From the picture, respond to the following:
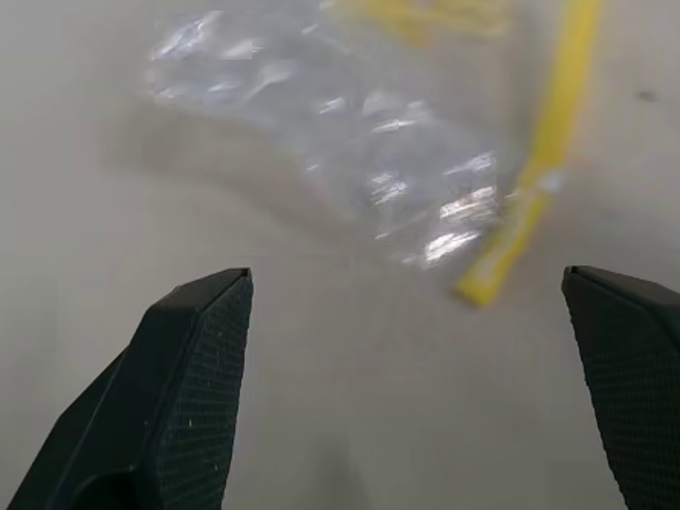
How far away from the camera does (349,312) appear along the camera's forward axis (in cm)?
16.1

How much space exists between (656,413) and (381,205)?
12.2 centimetres

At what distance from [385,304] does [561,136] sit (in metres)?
0.100

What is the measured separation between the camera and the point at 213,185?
0.187 metres

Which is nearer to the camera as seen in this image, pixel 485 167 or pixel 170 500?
pixel 170 500

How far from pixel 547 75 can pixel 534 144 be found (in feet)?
0.156

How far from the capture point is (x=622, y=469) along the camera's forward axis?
82 millimetres

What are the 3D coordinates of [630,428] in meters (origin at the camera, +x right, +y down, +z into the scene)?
(0.039, 0.023, 0.080)

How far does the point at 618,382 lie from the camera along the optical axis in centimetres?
8.4

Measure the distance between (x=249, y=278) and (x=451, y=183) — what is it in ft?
0.341

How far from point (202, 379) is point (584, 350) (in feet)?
0.200

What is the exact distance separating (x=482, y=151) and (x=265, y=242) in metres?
0.082

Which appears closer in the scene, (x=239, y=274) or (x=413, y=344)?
(x=239, y=274)

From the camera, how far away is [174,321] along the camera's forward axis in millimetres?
74

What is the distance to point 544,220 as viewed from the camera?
0.615 feet

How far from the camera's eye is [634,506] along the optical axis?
79 mm

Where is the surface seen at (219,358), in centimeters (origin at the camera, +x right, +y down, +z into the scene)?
(-1.6, 1.4, 8.1)

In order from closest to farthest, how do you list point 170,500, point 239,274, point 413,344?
point 170,500 < point 239,274 < point 413,344

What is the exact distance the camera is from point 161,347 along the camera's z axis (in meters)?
0.071

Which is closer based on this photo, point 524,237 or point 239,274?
point 239,274

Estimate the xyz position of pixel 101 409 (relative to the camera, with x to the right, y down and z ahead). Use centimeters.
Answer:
(-2.5, 1.6, 6.4)

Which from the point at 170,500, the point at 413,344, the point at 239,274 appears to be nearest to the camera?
the point at 170,500

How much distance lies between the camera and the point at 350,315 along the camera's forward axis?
16.0 centimetres
